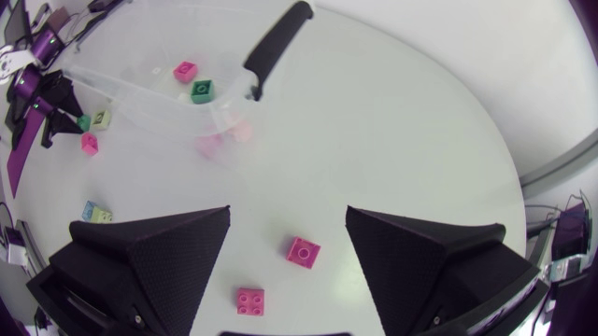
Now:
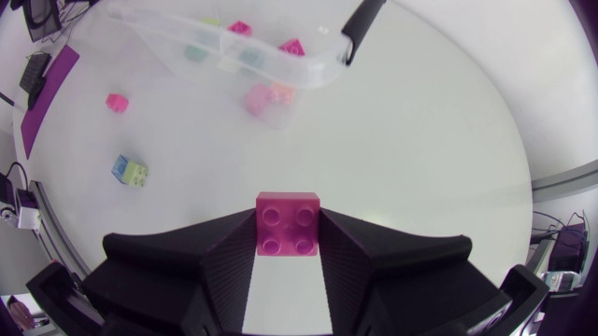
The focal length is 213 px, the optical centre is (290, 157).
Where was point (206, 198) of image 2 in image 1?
hidden
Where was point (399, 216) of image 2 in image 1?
hidden
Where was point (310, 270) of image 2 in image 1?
[274, 307]
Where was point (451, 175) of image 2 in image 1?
[425, 191]
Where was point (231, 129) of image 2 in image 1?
[183, 171]
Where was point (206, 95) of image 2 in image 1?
[161, 139]
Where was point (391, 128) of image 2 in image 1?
[350, 152]
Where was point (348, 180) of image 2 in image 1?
[303, 214]
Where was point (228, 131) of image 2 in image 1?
[181, 173]
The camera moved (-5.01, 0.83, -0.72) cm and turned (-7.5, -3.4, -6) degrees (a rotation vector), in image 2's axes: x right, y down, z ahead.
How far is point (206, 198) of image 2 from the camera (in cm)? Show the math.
Same point in image 1: hidden, so can't triangulate
Depth ≈ 25.8 cm
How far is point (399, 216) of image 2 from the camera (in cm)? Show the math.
Same point in image 1: hidden, so can't triangulate
Depth ≈ 26.9 cm
